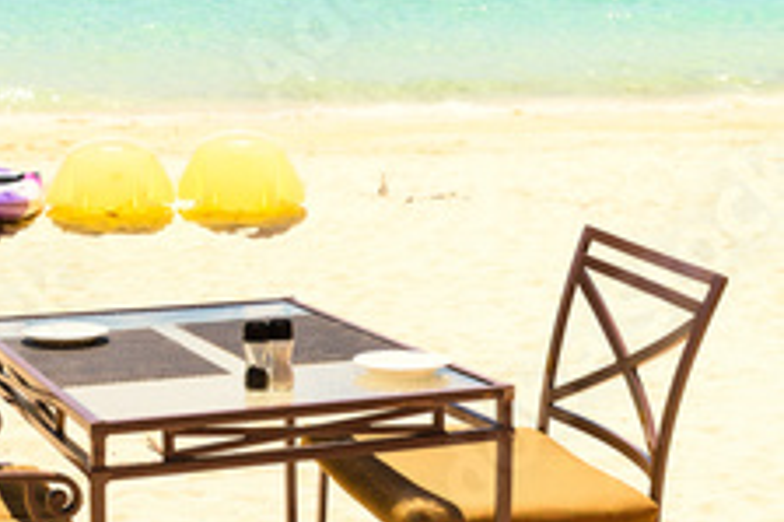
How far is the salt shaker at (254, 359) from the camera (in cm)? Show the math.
Endpoints: (256, 319), (257, 392)
Physical size: about 13.1 cm
Apparent size = sqrt((257 - 256)^2 + (392 - 319)^2) = 73 px
Focal length: about 1590 px
Depth = focal length * physical size / apparent size = 1590 * 13.1 / 73 = 285.3 cm
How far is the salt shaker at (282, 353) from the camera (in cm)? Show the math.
Endpoints: (281, 317), (281, 389)
Physical size: about 13.1 cm
Apparent size = 389 - 317 = 72 px
Depth = focal length * physical size / apparent size = 1590 * 13.1 / 72 = 289.3 cm
